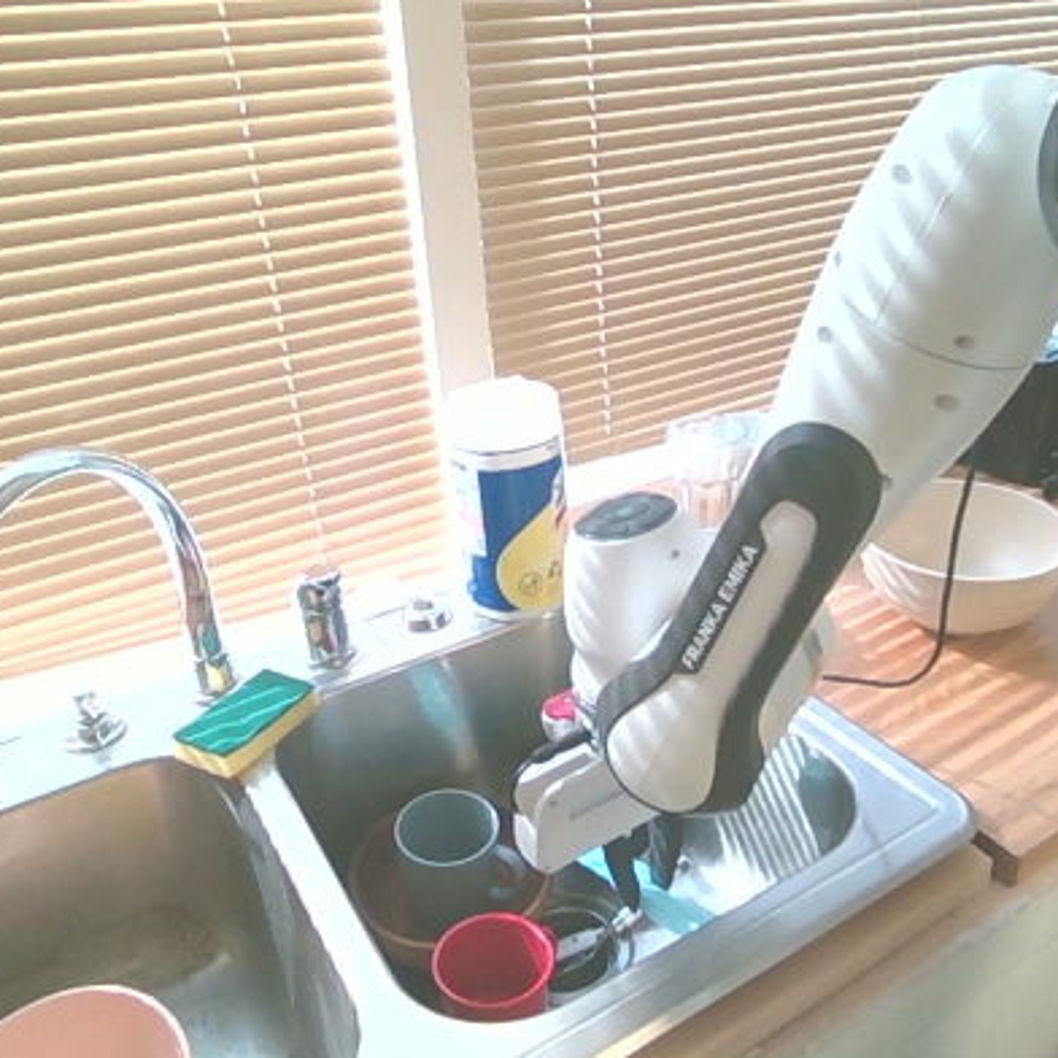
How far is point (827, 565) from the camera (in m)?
0.510
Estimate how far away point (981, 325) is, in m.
0.469
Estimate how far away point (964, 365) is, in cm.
48.4
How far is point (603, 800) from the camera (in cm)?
74.9
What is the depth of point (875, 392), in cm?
49.7
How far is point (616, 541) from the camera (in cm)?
66.1
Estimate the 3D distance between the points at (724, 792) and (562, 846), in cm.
20.7
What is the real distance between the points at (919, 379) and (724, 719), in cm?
20.2
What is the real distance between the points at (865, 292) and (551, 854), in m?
0.455
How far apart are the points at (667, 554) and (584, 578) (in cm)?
5.7
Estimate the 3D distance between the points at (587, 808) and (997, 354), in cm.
43.1
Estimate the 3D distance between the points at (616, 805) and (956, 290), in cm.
45.6
